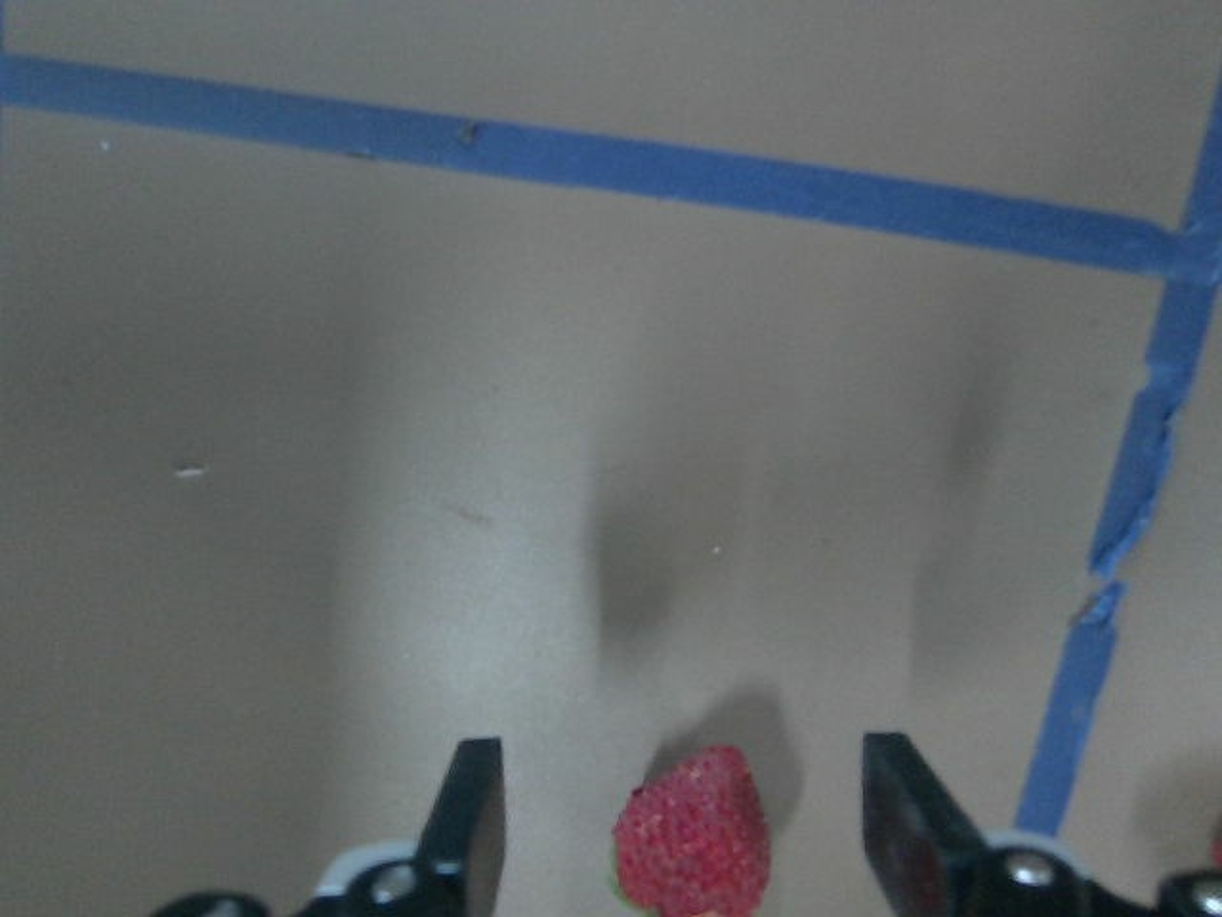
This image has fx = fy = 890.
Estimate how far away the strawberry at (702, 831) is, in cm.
18.0
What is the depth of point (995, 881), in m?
0.11
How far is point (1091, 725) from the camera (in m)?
0.18
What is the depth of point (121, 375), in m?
0.18
